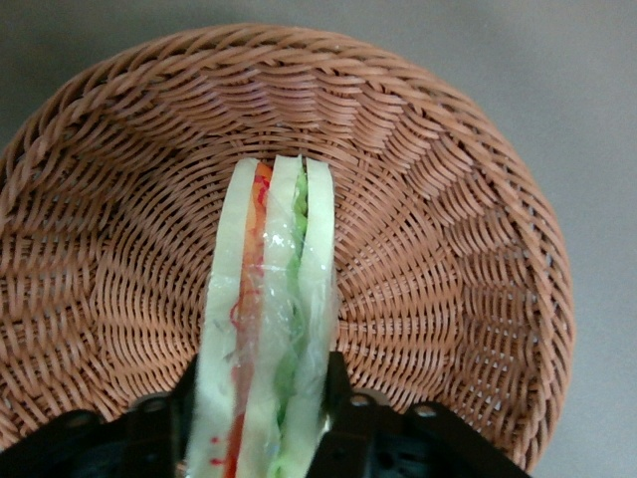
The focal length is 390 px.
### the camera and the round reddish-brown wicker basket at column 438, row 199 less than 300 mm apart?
yes

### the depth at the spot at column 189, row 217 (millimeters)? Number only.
215

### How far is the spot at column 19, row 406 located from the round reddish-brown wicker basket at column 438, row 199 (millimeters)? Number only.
246

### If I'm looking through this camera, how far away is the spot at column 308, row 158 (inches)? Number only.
7.5

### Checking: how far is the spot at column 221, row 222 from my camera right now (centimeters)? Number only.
15.9

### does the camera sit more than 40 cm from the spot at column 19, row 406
no

